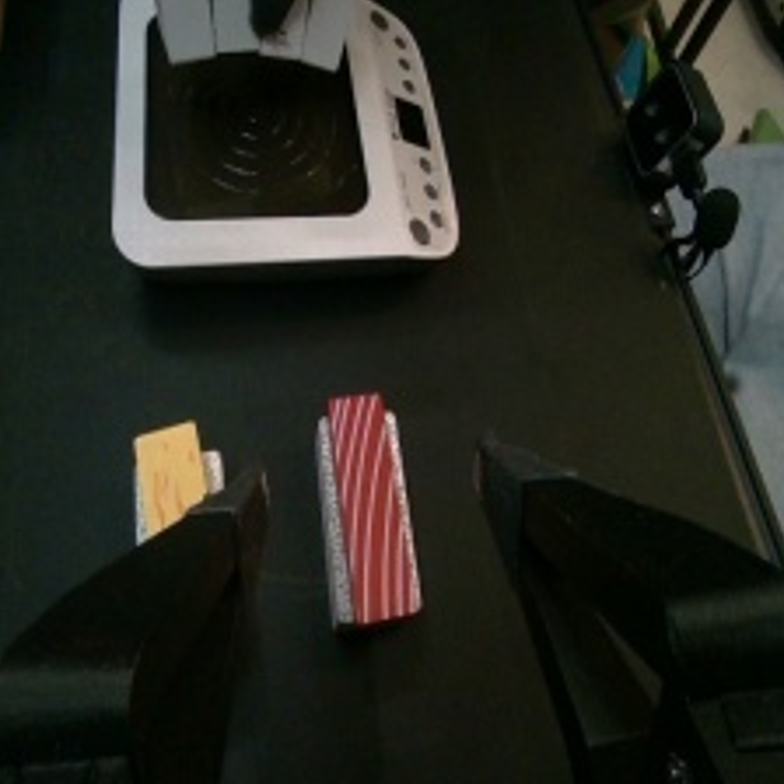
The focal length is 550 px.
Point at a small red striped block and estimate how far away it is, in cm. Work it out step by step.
Location: (369, 512)
Endpoints: (322, 515), (406, 506)
Apparent size = √((406 - 322)² + (515 - 506)²) = 84 px
Real size ≈ 3.6 cm
Depth = focal length · real size / apparent size = 550 · 3.6 / 84 = 23.6 cm
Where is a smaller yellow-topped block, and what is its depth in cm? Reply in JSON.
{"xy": [187, 477], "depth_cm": 21.2}
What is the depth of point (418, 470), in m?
0.27
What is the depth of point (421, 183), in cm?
30.1
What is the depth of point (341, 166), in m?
0.29
